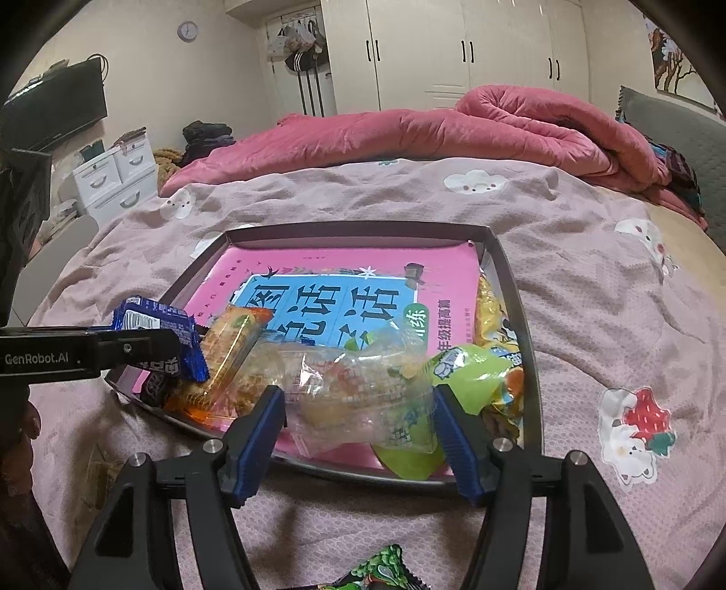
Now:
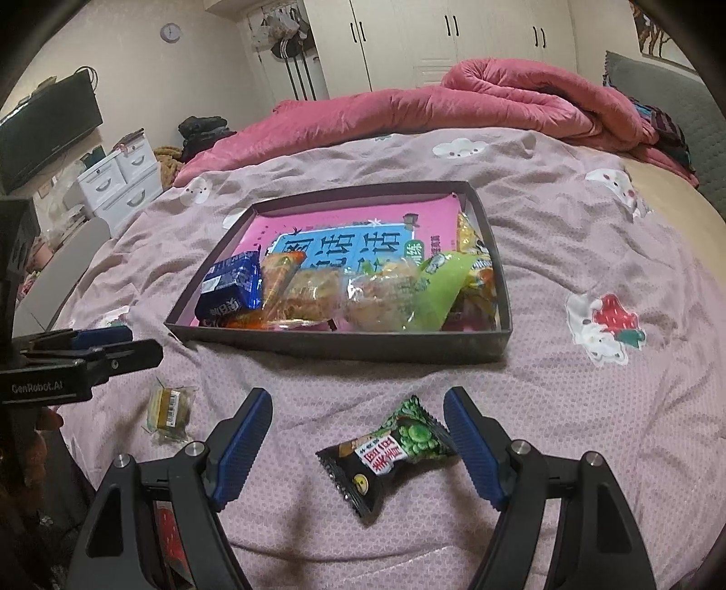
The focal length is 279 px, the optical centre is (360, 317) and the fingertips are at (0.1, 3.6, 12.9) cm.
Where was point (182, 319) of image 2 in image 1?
[124, 378]
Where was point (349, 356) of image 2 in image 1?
[315, 473]
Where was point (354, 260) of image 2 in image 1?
[335, 327]
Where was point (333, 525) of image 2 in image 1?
out of view
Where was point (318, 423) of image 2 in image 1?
[269, 554]
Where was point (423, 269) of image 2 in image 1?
[429, 367]
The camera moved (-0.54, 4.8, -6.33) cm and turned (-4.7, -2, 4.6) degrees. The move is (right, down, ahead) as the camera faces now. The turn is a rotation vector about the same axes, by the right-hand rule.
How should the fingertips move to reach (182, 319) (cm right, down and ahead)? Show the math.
Match in image 1: (124, 378)
Lens distortion: too large to triangulate
Estimated depth ≈ 25.2 cm
Right of the camera ≈ -18.7 cm
Down from the camera ≈ 0.2 cm
Offset = (right, down, depth) - fingertips = (-18.7, 0.2, 25.2) - (0.1, 3.6, 12.9) = (-18.8, -3.4, 12.3) cm
Between the fingers? no
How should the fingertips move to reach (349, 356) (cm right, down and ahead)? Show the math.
Match in image 1: (315, 473)
Lens distortion: too large to triangulate
Estimated depth ≈ 20.0 cm
Right of the camera = (x - centre x) * depth / focal length = (349 - 360) * 20.0 / 279 = -0.8 cm
Down from the camera = (y - centre y) * depth / focal length = (356 - 317) * 20.0 / 279 = 2.8 cm
Offset = (right, down, depth) - fingertips = (-0.8, 2.8, 20.0) - (0.1, 3.6, 12.9) = (-0.9, -0.8, 7.1) cm
Between the fingers? no
